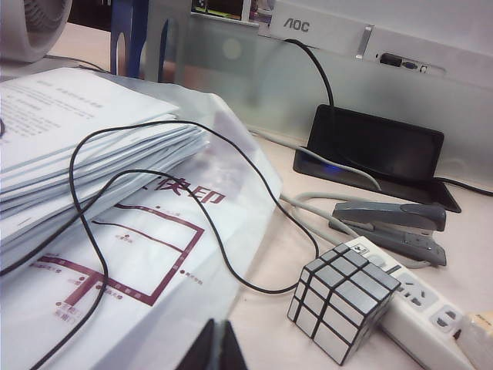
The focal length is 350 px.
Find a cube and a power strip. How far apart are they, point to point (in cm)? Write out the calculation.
Cube: at (343, 293), depth ≈ 25.5 cm
Power strip: at (421, 320), depth ≈ 27.7 cm
Gap across the image ≈ 7.3 cm
Depth gap = 27.7 − 25.5 = 2.2 cm
Total distance = √(gap across the image² + depth gap²) = √(7.3² + 2.2²) = 7.6 cm
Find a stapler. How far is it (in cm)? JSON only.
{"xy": [399, 227], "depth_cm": 40.4}
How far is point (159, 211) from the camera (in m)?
0.340
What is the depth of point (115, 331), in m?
0.232
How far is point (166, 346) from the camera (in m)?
0.245
